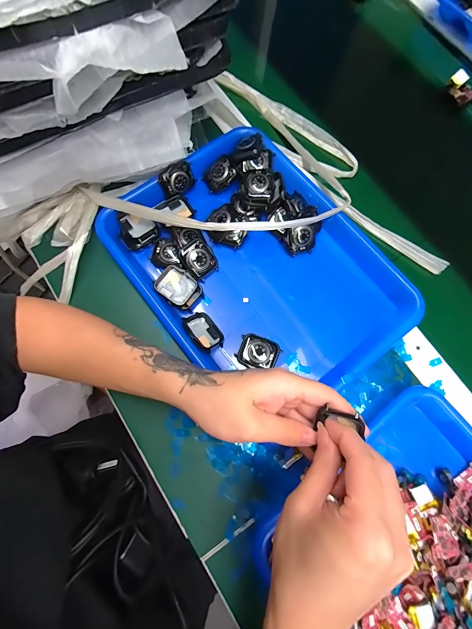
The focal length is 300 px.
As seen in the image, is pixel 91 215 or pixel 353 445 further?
pixel 91 215

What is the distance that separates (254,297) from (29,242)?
286mm

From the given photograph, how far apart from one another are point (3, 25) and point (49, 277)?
9.04 inches

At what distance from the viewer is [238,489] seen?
312 mm

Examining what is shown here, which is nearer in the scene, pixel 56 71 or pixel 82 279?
pixel 56 71

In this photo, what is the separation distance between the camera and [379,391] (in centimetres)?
33.6

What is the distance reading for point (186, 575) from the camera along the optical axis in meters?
0.414

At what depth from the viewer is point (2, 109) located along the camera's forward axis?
0.242 meters

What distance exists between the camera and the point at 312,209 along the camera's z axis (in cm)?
36.3

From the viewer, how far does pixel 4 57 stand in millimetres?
216

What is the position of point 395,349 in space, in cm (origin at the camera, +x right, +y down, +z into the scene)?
(18.8, 4.1, 35.0)

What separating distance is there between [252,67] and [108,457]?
1.113 metres

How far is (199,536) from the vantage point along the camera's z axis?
297 mm

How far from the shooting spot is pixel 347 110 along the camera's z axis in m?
1.204

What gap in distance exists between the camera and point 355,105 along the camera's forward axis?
1.167 m

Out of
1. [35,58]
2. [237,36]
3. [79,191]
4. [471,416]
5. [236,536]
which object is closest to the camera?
[35,58]

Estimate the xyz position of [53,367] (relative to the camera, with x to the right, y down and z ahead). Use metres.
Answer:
(-0.179, 0.052, 0.293)

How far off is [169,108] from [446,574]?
0.515 metres

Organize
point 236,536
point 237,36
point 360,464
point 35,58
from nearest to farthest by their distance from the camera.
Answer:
point 360,464
point 35,58
point 236,536
point 237,36

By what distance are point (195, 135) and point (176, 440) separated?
0.367 meters

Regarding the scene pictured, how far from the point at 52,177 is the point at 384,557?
42.0cm

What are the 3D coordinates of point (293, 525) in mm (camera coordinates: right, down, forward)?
(38, 139, 196)
